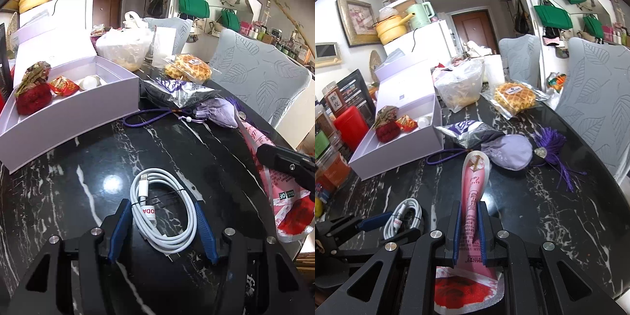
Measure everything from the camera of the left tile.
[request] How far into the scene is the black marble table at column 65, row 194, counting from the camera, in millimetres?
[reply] 131 mm
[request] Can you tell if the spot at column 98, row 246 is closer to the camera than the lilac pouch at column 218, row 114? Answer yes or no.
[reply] yes
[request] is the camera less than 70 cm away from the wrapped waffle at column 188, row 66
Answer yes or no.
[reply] yes
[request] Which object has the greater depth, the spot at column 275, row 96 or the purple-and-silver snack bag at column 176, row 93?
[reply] the spot at column 275, row 96
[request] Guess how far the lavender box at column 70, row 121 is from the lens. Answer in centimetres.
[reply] 16.2 cm
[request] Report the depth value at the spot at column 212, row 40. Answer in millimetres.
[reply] 1630 mm
